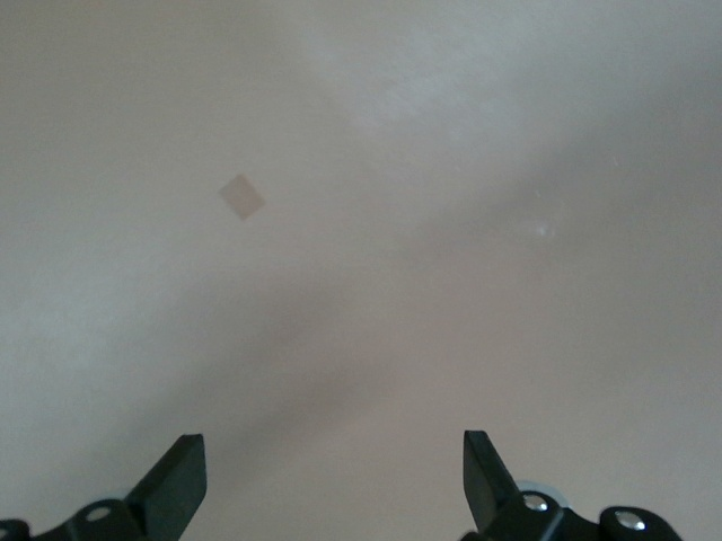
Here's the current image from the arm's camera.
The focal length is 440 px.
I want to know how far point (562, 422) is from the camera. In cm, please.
39.9 centimeters.

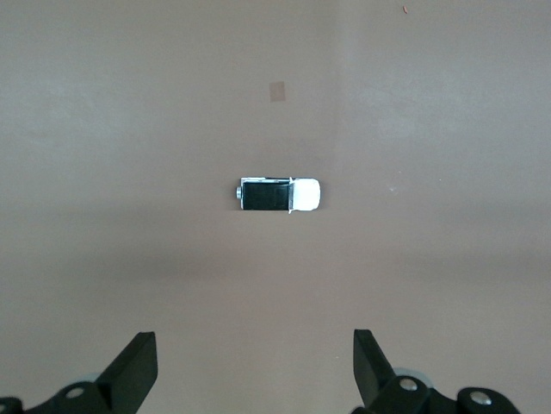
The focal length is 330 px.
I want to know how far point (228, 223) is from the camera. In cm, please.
56.4 centimeters.

